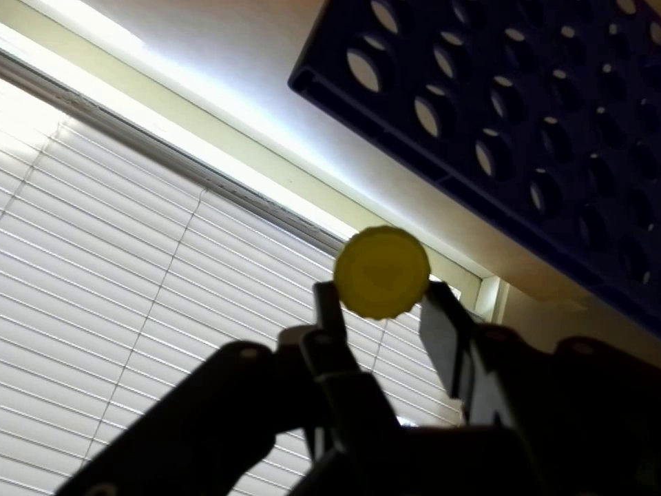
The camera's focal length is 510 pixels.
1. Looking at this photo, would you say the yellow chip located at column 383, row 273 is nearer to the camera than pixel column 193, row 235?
yep
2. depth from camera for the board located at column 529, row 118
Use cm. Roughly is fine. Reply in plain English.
25 centimetres.
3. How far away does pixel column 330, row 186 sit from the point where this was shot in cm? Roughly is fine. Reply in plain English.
80 centimetres from the camera.
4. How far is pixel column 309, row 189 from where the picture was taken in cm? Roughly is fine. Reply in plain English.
It's 78 centimetres away.
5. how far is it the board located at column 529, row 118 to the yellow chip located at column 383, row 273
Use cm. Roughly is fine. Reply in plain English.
That's roughly 13 centimetres.
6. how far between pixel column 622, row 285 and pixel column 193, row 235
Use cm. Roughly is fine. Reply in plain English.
roughly 50 centimetres
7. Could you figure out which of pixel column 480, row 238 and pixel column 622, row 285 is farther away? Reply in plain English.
Looks like pixel column 480, row 238.
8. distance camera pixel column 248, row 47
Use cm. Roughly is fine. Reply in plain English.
55 centimetres or so.
